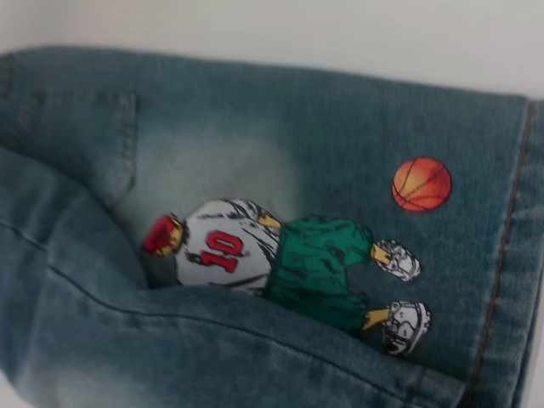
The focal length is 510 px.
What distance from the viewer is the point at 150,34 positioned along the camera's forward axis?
383 mm

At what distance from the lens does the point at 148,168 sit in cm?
33.5

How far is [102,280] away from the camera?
28.8 centimetres

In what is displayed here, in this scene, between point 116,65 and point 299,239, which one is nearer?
point 299,239

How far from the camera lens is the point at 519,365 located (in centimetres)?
20.6

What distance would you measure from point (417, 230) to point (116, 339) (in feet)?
0.53

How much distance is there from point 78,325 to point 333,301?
0.461ft

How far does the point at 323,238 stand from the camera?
0.26 metres

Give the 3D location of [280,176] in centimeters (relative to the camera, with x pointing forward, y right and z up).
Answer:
(28.5, 0.2, 1.6)

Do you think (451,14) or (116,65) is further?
(116,65)

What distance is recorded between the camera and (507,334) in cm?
21.1

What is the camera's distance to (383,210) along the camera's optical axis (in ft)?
0.82

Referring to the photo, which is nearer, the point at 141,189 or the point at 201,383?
the point at 201,383

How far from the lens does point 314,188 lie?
0.27m

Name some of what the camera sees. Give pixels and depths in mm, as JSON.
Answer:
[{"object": "embroidered basketball player", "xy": [280, 264], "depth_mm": 269}, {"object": "stitched hem", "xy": [510, 256], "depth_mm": 219}, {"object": "orange ball", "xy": [422, 184], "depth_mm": 245}]

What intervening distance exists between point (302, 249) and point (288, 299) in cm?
2.6

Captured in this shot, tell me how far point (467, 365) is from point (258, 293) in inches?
4.20

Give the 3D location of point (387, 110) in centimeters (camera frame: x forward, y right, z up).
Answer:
(26.6, 5.7, 4.9)
